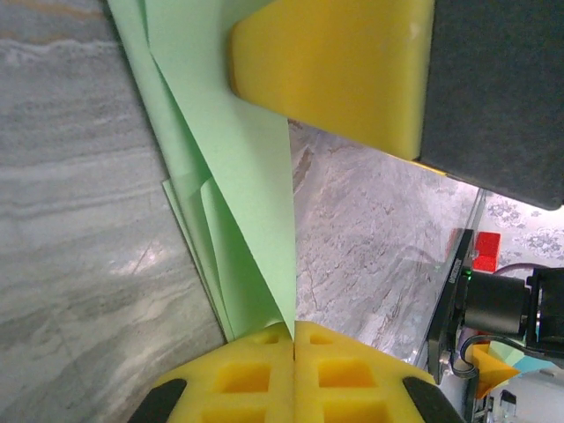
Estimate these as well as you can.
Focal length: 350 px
the spot at <506, 236> or the green sheet located at <238, 176> farther away ... The spot at <506, 236>
the spot at <312, 326> observed depth ... 8.6 cm
distance from camera to the spot at <310, 24> ... 5.8 cm
depth to the spot at <166, 132> ... 6.2 cm
the spot at <398, 342> observed depth ... 22.2 cm
the spot at <256, 233> depth value ... 8.2 cm
the spot at <226, 236> range from camera ... 7.6 cm
